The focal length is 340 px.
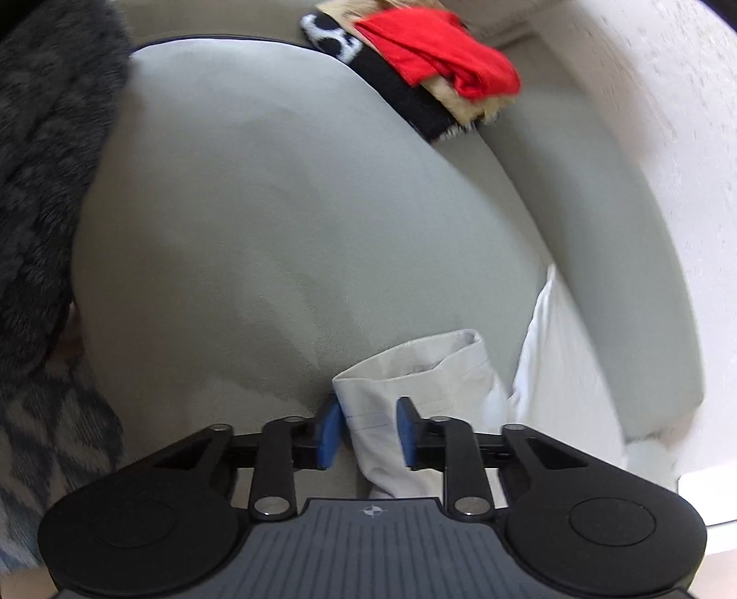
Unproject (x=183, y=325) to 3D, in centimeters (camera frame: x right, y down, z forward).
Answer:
(-8.9, 0.3, 14.1)

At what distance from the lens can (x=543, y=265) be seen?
456mm

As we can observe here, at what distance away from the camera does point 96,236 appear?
122 millimetres

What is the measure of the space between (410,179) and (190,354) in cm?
25.5

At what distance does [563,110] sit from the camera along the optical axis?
1.551ft

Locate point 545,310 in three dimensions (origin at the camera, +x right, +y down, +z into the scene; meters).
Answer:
(0.219, -0.011, 0.396)

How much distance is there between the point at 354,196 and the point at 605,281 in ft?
1.716

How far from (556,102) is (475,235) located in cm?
41.2

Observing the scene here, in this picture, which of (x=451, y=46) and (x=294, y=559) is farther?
(x=451, y=46)

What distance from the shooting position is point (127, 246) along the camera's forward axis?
133 millimetres

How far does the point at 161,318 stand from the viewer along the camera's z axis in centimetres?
13.5

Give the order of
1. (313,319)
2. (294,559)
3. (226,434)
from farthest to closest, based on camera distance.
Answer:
(313,319) → (226,434) → (294,559)

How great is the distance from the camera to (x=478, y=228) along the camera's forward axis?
0.360 metres

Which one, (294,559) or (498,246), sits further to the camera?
(498,246)

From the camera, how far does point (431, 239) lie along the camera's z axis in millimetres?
291

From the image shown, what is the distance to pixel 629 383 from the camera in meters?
0.540

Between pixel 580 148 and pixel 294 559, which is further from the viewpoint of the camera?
pixel 580 148

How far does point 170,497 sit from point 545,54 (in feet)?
2.561

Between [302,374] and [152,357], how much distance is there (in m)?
0.076

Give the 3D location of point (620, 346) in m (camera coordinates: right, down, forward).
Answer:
(0.480, 0.053, 0.536)

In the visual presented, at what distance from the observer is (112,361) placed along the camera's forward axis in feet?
0.376

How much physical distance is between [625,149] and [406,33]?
0.455m

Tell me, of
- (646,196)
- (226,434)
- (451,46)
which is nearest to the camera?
(226,434)
